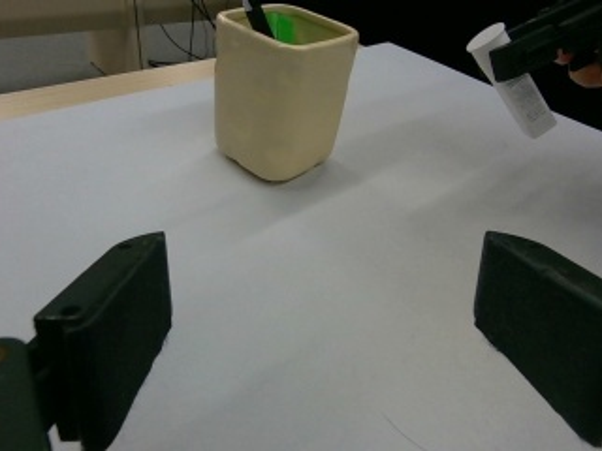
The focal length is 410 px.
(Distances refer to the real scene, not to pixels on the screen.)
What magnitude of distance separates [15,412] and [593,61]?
0.39 metres

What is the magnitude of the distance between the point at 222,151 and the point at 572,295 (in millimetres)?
299

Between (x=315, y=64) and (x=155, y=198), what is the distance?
0.479ft

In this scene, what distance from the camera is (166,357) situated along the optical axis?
203mm

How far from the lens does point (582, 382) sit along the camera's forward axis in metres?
0.07

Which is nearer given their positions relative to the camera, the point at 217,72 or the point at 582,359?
the point at 582,359

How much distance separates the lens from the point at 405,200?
1.117 feet

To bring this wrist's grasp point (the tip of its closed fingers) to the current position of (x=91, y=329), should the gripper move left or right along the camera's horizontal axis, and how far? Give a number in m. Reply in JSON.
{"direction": "left", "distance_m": 0.040}

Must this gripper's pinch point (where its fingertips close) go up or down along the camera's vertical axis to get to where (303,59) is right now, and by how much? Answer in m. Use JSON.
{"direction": "up", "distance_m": 0.111}

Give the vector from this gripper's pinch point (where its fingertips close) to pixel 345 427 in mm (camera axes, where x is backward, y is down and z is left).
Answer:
(-79, 89, -13)

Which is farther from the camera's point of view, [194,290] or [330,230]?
[330,230]

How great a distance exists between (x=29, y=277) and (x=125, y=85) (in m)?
0.31

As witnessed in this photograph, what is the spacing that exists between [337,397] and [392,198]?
0.18 meters

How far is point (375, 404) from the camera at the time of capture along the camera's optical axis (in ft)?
0.66

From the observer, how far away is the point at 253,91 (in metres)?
0.28

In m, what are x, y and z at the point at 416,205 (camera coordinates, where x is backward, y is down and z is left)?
(-0.337, -0.016, -0.095)

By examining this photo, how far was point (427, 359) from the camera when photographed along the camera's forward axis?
22.7 cm

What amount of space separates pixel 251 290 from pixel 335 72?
0.16 m

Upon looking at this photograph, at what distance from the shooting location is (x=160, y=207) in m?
0.29

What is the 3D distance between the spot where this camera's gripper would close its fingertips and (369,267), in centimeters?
16.8

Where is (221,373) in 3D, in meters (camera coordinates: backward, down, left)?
(-0.202, 0.074, 0.040)

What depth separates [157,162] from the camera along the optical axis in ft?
1.07

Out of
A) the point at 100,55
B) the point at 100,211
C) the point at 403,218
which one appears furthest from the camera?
the point at 100,55

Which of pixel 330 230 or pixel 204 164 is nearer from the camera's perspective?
pixel 330 230

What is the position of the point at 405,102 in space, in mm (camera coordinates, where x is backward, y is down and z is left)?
(-495, -149, -126)

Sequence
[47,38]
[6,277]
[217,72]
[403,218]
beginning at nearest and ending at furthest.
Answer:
[6,277] → [217,72] → [403,218] → [47,38]

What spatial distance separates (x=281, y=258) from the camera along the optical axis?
268 millimetres
